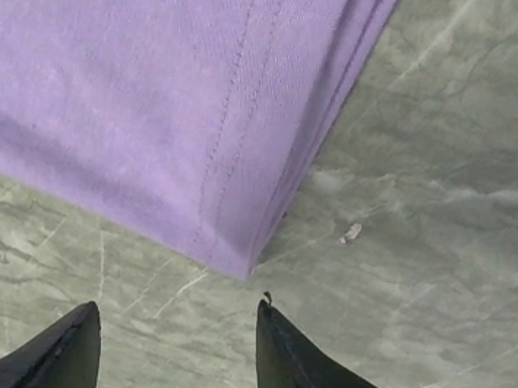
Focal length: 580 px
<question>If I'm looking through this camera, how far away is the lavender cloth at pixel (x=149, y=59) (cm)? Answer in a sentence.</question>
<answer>It's about 15.4 cm away.</answer>
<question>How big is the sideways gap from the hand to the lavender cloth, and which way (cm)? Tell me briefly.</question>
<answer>0.7 cm left or so.</answer>
